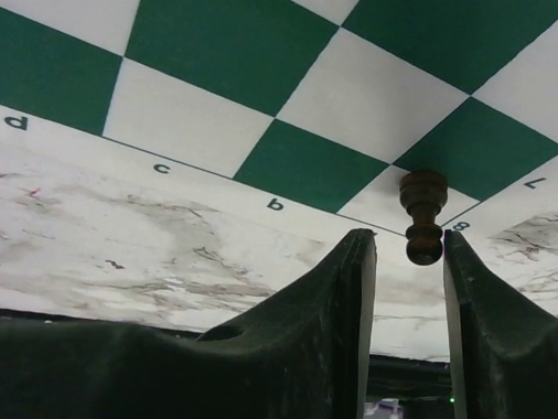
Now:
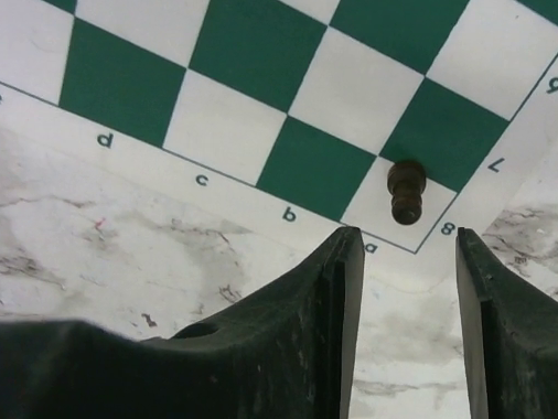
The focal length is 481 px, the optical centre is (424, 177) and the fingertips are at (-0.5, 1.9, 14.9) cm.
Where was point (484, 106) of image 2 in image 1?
[539, 131]
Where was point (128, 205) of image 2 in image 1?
[67, 180]
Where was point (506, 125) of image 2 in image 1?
out of view
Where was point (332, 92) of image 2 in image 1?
[339, 100]
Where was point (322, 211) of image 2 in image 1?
[316, 204]
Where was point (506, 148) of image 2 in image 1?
[552, 169]
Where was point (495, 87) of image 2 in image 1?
out of view
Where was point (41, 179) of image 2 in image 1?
out of view
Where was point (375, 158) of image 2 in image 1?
[387, 166]
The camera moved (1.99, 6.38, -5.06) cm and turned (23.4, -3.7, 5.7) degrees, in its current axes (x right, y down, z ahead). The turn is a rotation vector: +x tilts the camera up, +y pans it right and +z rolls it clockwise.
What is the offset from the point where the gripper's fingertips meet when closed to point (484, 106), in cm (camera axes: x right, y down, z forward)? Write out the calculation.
In image 1: (539, 131)
Lens distortion: small
With the camera's turn undone = (539, 131) rotated by (-23.4, 3.7, -5.7) degrees = (583, 319)
Disparity in y = 319 - 106 = 213 px
Pixels from centre = 319 - 177 = 142 px
Depth = (focal length · move down - pixels from centre · move ahead) / disparity = (481 · 6.38 - 142 · (-5.06)) / 213 = (3068.78 - (-718.52)) / 213 = 3787.3 / 213 = 17.8 cm
Right of the camera = (x - centre x) · depth / focal length = (484 - 424) · 17.8 / 481 = 2.2 cm
Down from the camera = (y - centre y) · depth / focal length = (106 - 177) · 17.8 / 481 = -2.6 cm
Offset = (right, down, depth) - fingertips = (2.2, -2.6, 17.8) - (-0.5, 1.9, 14.9) = (2.7, -4.5, 2.9) cm
Is that point where the fingertips would close? no
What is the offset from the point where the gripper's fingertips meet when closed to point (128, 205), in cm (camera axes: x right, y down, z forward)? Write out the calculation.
In image 1: (67, 180)
Lens distortion: small
With the camera's turn undone = (67, 180) rotated by (-23.4, 3.7, -5.7) degrees = (91, 421)
Disparity in y = 421 - 205 = 216 px
Pixels from centre = 421 - 177 = 244 px
Depth = (focal length · move down - pixels from centre · move ahead) / disparity = (481 · 6.38 - 244 · (-5.06)) / 216 = (3068.78 - (-1234.64)) / 216 = 4303.42 / 216 = 19.9 cm
Right of the camera ≈ -12.4 cm
Down from the camera ≈ 1.2 cm
Offset = (right, down, depth) - fingertips = (-12.4, 1.2, 19.9) - (-0.5, 1.9, 14.9) = (-11.9, -0.7, 5.0) cm
Is that point where the fingertips would close? no
